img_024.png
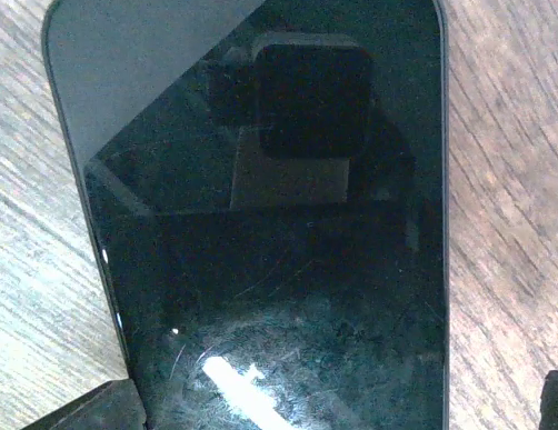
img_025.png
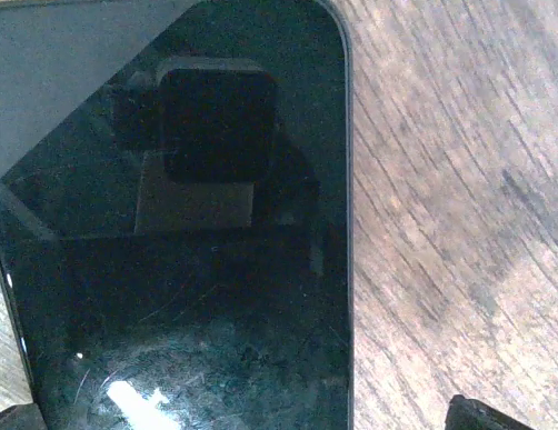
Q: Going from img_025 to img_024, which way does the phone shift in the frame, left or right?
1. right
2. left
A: 1
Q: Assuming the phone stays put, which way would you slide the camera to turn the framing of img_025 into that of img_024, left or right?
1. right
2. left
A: 2
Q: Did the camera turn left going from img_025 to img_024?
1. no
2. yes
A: 2
